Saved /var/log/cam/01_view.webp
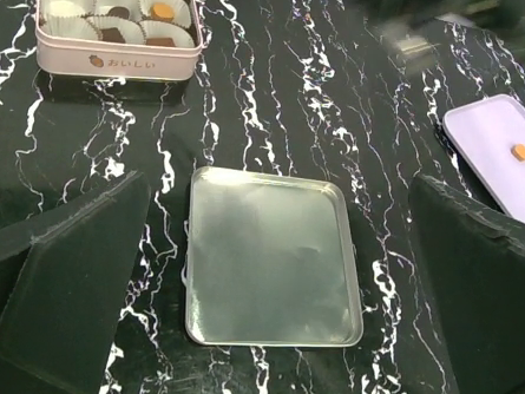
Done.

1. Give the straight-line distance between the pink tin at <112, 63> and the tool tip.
~43.5 cm
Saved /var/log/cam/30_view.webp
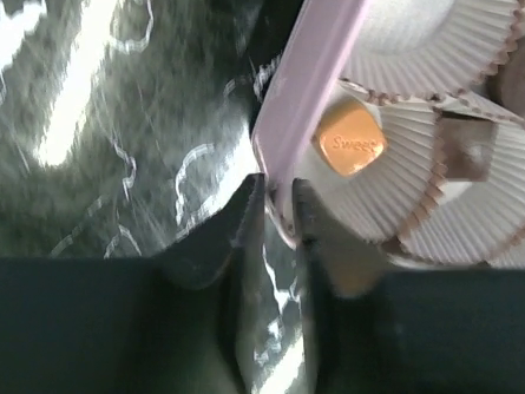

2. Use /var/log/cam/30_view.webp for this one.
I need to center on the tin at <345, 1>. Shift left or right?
right
